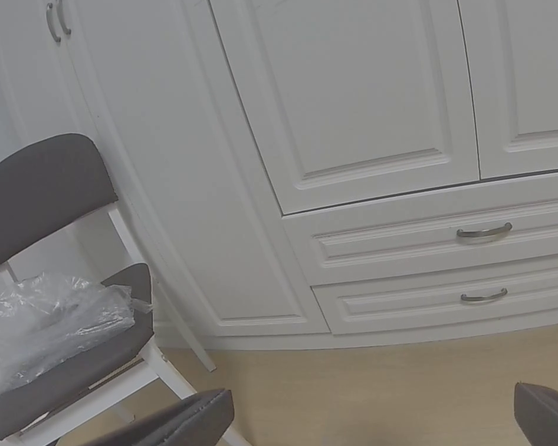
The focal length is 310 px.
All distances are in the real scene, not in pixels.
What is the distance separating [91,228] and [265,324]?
598mm

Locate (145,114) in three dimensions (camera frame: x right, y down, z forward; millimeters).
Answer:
(-294, -229, 645)

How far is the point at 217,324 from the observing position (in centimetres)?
92.1

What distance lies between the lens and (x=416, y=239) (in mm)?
550

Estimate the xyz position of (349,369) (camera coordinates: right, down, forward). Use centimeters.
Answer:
(17.3, 39.2, 74.8)

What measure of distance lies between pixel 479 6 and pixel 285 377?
37.28 inches

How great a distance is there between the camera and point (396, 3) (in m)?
0.390

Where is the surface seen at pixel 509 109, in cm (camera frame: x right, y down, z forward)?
(36.6, -19.8, 39.3)

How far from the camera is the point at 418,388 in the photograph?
60.6cm

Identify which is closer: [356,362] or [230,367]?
[356,362]

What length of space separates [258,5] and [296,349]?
2.806 ft

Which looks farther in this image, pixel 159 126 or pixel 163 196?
pixel 163 196

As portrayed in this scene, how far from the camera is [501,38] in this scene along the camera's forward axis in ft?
1.146

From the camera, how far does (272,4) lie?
457 millimetres

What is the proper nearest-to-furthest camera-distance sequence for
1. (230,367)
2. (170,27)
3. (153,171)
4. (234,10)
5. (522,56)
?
1. (522,56)
2. (234,10)
3. (170,27)
4. (153,171)
5. (230,367)

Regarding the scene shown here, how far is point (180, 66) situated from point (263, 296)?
55.8 cm

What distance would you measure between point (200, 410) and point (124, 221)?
781 mm

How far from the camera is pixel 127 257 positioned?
0.901m

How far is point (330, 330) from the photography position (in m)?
0.782

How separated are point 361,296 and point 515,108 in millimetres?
513

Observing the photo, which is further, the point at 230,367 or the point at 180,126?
the point at 230,367

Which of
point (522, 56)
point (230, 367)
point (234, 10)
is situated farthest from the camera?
point (230, 367)

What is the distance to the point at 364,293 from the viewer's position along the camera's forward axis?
26.67 inches
